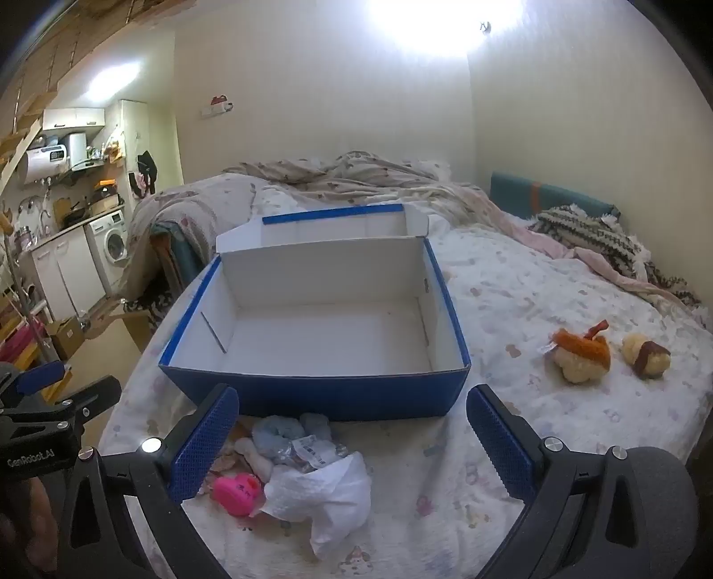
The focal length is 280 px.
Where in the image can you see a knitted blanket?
(592,240)

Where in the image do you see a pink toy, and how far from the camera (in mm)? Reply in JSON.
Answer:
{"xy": [235, 492], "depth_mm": 197}

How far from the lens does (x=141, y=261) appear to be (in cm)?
62.8

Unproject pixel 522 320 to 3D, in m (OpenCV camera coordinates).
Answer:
(0.314, 0.021, 0.443)

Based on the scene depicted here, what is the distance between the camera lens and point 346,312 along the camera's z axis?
1.520 feet

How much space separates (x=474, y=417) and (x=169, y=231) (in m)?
0.750

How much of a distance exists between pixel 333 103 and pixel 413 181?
798mm

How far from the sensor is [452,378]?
242 mm

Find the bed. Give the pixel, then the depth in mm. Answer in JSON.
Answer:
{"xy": [534, 290], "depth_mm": 542}

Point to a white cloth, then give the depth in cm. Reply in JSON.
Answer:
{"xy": [329, 498], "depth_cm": 17.2}

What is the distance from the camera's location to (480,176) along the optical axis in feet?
5.425

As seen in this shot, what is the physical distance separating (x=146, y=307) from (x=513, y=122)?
1979mm

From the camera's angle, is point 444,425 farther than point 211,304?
No

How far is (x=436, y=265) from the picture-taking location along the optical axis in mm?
344

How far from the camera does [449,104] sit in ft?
4.734

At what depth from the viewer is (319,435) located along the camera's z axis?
0.881ft

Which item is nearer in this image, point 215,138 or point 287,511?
point 287,511

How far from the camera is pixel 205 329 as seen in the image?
360 mm

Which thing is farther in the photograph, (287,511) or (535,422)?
(535,422)

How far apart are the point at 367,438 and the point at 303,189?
1.569 meters

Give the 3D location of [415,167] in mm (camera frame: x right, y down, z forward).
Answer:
(355, -826, 1423)
